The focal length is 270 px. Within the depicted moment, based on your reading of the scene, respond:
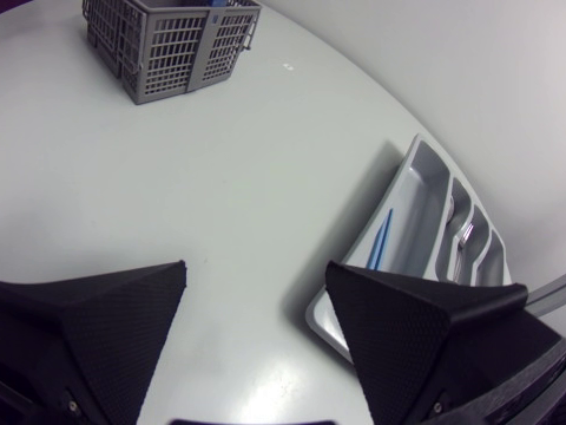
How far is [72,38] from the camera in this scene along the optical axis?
248 mm

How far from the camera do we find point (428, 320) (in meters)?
0.05

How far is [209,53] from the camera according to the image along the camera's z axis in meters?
0.25

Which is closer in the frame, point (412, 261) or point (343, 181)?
point (412, 261)

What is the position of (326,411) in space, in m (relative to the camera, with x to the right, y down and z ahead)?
(0.041, 0.171, 0.182)

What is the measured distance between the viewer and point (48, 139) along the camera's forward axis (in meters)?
0.18

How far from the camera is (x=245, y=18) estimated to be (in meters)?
0.24

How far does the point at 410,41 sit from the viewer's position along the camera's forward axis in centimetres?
48.9

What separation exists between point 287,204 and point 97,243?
0.18 m

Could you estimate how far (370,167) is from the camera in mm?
371

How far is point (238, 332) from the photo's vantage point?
190 mm

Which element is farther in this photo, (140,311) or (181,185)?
(181,185)

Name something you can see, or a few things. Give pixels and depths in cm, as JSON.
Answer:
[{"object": "organizer", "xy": [410, 224], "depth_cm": 34.8}, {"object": "basket", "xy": [170, 34], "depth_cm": 19.2}]

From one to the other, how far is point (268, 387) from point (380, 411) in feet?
0.46

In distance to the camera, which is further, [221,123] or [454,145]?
[454,145]

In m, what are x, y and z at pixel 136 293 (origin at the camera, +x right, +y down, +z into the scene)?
(-0.040, 0.023, 0.064)

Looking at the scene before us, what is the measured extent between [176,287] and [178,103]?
249mm

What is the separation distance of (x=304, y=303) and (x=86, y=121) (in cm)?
28.0
